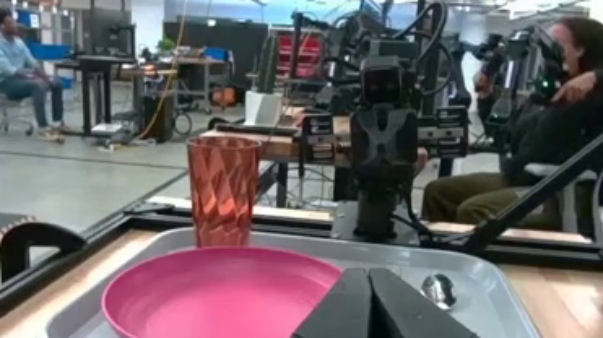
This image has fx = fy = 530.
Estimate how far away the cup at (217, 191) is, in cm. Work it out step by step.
True size ≈ 7.6 cm
Opposite edges: (192, 191), (255, 191)
Apparent size = 255 − 192 = 63 px
Depth = focal length × true size / apparent size = 530 × 7.6 / 63 = 63.9 cm
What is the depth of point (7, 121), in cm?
599.3
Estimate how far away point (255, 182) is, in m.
0.66
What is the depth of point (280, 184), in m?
2.71
